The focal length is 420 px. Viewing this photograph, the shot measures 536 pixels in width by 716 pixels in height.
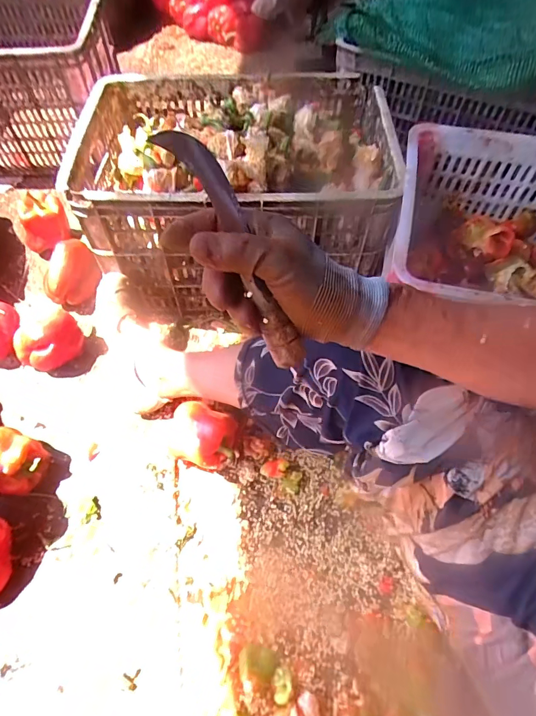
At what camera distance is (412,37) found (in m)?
0.817

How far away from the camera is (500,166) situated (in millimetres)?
713

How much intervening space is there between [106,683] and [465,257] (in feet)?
2.669

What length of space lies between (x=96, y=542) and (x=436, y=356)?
547mm

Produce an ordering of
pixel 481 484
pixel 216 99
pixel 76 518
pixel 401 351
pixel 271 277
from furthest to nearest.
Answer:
pixel 216 99, pixel 76 518, pixel 481 484, pixel 401 351, pixel 271 277

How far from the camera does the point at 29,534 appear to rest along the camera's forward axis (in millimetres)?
617

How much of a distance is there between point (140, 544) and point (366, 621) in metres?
0.335

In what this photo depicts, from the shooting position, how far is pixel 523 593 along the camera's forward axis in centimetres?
34.8

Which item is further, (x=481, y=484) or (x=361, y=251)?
(x=361, y=251)

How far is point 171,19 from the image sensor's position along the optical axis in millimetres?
1580

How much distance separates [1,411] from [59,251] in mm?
316

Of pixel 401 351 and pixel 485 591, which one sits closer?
pixel 401 351

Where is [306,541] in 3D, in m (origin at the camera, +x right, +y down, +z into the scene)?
(0.058, 0.277, 0.630)

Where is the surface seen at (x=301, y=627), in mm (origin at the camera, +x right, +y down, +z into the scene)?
(47, 372, 577)

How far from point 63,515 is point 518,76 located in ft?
3.525

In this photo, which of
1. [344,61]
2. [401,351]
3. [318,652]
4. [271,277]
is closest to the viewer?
[271,277]

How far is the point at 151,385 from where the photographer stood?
2.188 ft

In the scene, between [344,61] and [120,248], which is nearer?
[120,248]

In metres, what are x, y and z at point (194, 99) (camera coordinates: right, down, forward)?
(-0.140, -0.488, 0.789)

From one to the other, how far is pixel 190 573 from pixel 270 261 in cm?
51.3

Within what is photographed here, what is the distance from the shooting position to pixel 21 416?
28.24 inches

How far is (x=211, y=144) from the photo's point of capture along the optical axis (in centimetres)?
61.6

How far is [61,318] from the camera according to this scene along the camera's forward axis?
0.730 m
